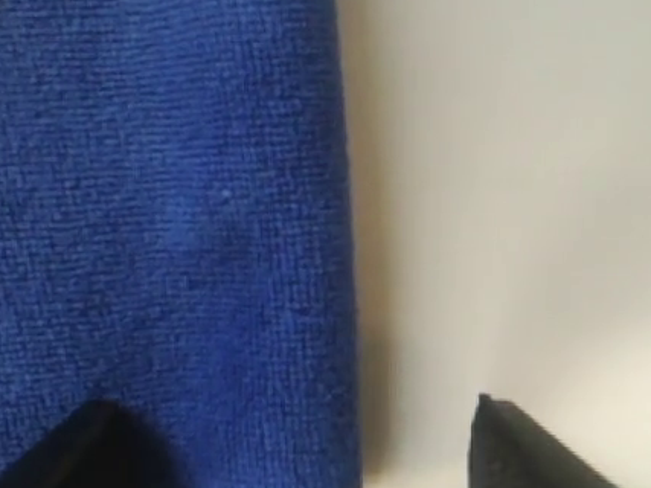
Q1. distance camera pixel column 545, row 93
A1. Depth: 0.135 meters.

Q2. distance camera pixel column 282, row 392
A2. Depth: 0.113 meters.

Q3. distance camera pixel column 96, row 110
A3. Depth: 0.117 meters.

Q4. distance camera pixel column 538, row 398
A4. Depth: 0.141 meters.

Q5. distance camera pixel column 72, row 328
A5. Depth: 0.118 meters.

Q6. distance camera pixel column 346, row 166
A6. Depth: 0.118 meters.

